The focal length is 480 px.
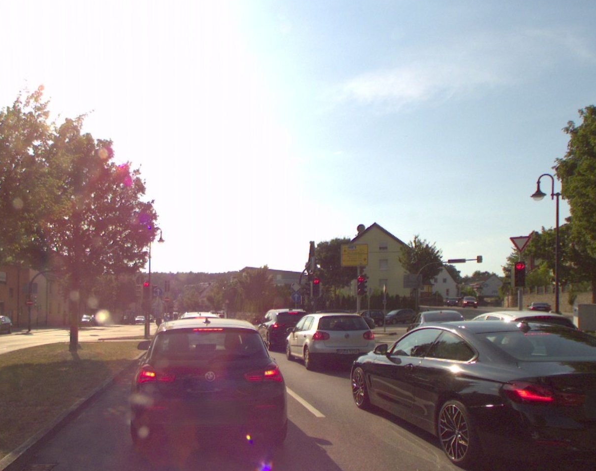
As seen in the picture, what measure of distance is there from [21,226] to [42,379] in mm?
3727

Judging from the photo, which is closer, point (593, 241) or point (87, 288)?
point (593, 241)

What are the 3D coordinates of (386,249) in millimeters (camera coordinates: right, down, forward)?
(11288, 2385, 73556)

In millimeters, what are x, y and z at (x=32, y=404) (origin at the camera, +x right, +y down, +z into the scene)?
(-4014, 2471, 6346)

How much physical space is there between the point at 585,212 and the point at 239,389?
14.4m

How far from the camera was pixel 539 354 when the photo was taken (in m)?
5.01

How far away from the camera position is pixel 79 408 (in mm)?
6431

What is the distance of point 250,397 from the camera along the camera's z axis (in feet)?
15.6

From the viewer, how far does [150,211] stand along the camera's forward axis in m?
16.3

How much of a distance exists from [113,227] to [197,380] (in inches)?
458

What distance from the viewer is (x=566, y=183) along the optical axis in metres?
18.3

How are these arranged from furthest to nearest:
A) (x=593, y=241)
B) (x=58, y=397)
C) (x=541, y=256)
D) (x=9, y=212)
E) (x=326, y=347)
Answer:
1. (x=541, y=256)
2. (x=593, y=241)
3. (x=326, y=347)
4. (x=58, y=397)
5. (x=9, y=212)

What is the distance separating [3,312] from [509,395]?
5038cm

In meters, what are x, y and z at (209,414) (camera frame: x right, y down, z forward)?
(-0.92, 1.80, 4.70)

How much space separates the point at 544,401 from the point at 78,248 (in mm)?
13220

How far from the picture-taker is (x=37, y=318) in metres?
54.6

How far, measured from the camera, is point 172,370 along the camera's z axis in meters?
4.67

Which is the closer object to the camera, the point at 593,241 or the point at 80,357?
the point at 80,357

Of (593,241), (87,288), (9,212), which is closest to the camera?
(9,212)

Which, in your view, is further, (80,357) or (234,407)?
(80,357)

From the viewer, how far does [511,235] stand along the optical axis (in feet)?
82.8

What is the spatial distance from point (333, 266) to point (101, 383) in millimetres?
50336

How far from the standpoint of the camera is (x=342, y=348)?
12.1 m
